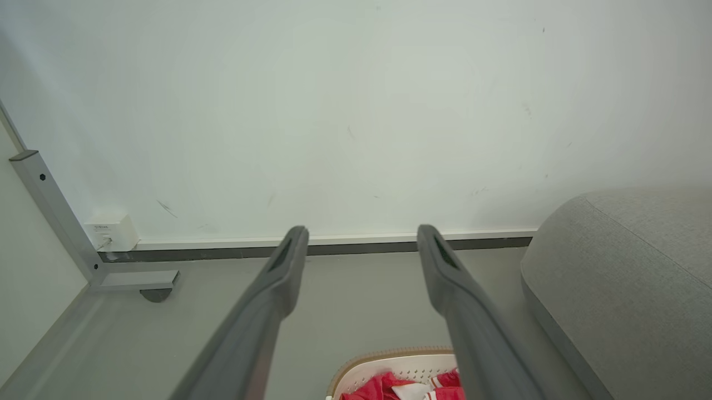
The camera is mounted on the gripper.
i need the depth for the surface at (224, 64)
Roughly is fine. Answer in a sentence.
=> I'd estimate 0.54m.
distance camera the surface at (84, 357)
Roughly is fine. Answer in a sentence.
=> That's 0.54m.
Does the surface at (208, 20) fall at a range of less than 0.28m from the camera?
=> No.
Which one's nearer, the surface at (515, 127) or the surface at (629, 328)? Answer in a sentence.
=> The surface at (629, 328) is in front.
